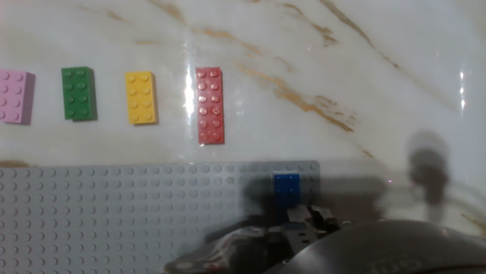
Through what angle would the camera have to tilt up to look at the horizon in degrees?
88

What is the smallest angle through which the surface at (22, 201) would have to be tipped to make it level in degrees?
2

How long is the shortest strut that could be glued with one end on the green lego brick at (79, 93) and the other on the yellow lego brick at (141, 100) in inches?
0.8

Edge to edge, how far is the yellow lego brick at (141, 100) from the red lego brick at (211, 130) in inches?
1.0

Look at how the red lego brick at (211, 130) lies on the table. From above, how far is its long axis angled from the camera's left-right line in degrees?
88

